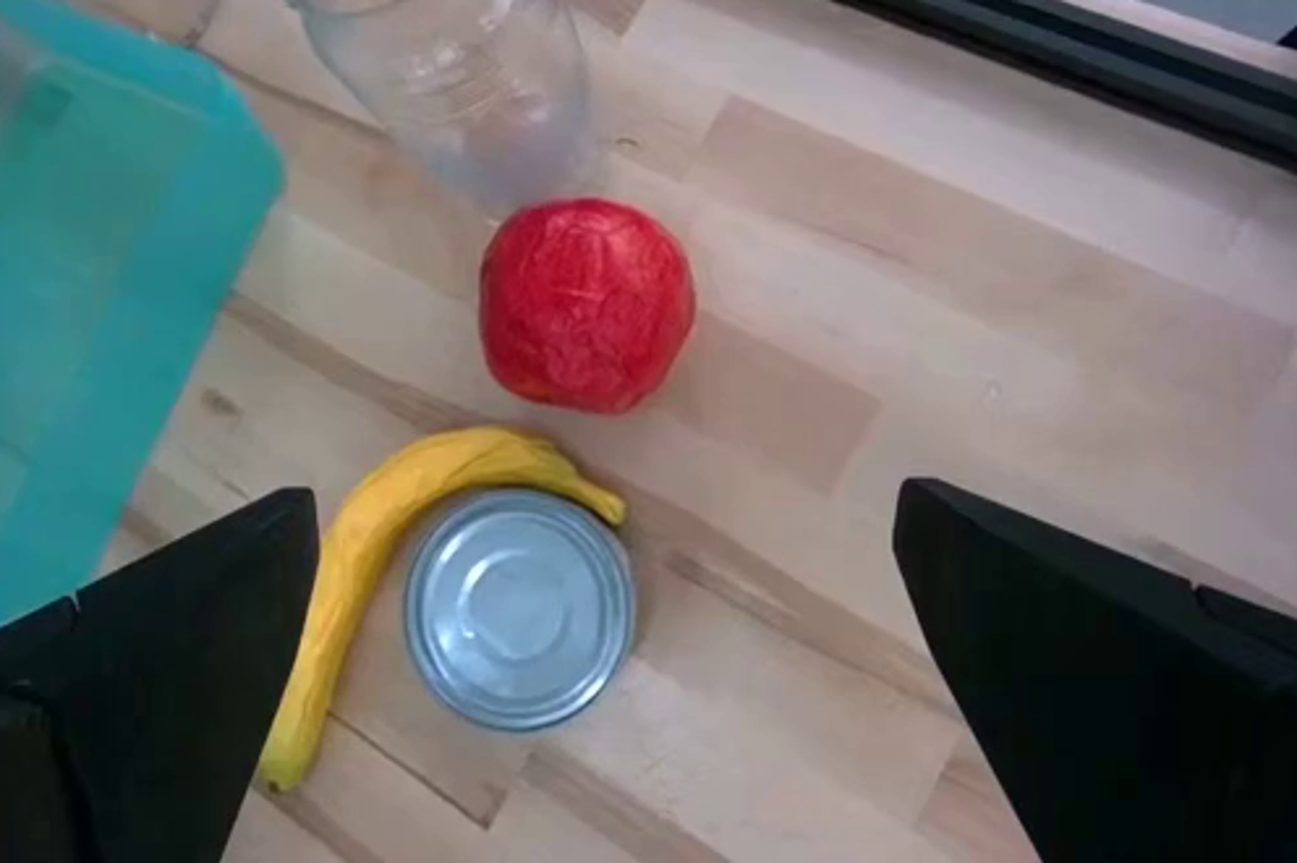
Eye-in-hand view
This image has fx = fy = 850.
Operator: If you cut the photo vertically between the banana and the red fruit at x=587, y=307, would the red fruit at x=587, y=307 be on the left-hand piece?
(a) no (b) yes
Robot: a
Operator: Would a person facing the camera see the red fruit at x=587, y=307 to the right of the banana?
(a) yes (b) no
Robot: b
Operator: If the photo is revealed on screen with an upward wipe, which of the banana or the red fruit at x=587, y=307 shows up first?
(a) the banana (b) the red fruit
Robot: a
